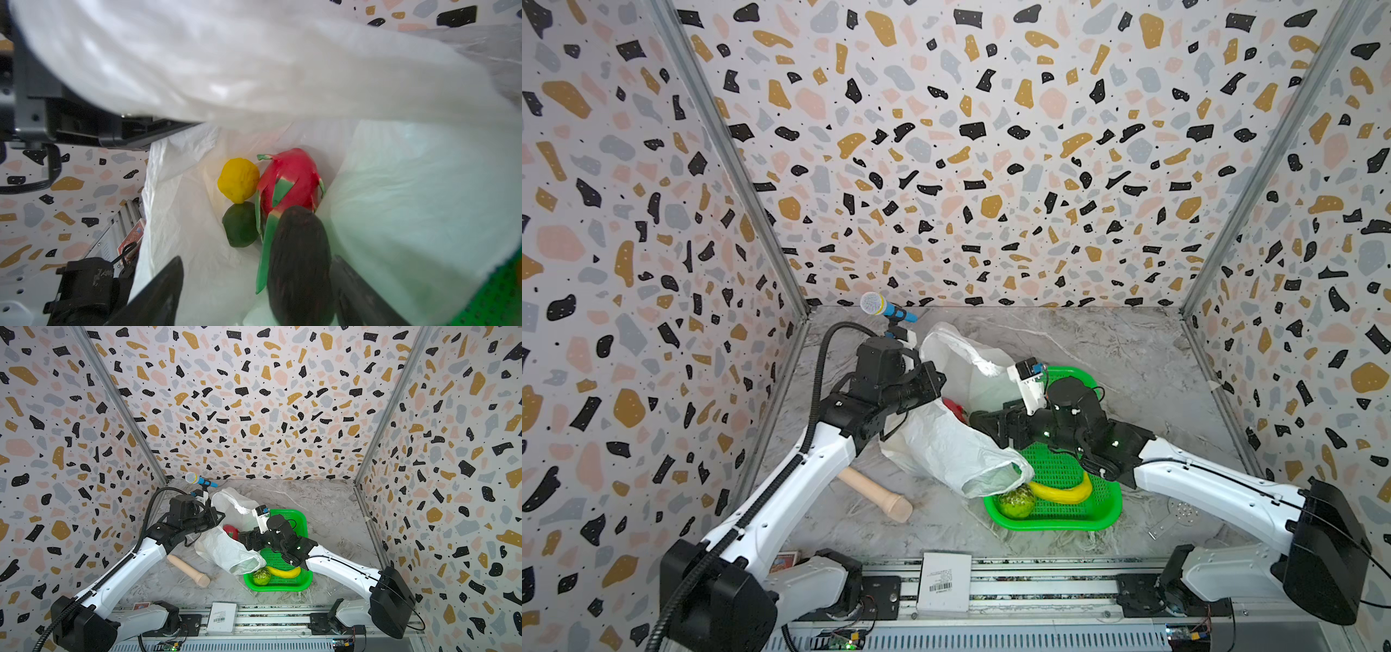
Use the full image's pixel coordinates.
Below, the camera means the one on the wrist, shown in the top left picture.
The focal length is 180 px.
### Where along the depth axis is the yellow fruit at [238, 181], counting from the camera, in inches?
11.3 in

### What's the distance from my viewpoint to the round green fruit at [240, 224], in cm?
27.7 cm

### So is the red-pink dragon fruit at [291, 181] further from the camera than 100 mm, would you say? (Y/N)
Y

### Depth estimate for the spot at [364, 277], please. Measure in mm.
136 mm

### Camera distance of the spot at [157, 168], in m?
0.135 m

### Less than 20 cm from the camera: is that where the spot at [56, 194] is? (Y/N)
N

